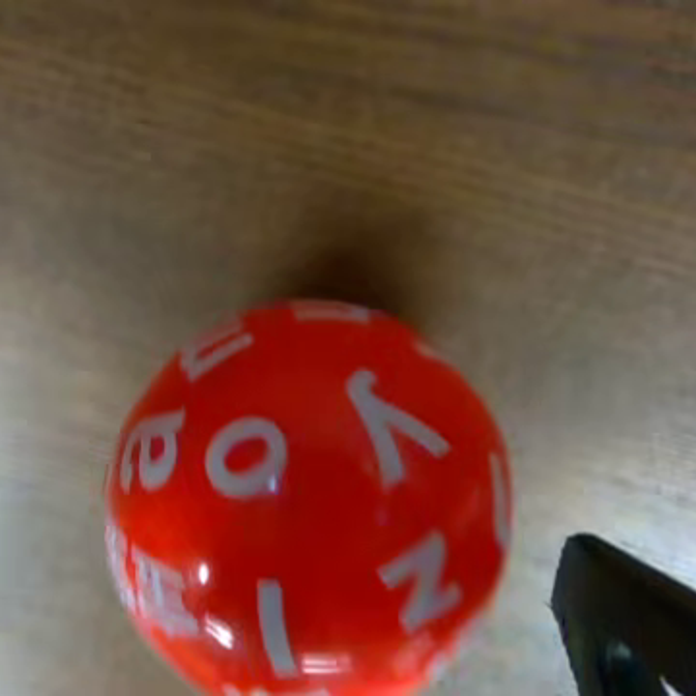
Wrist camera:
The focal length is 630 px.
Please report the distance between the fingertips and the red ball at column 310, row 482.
About 0.8 in
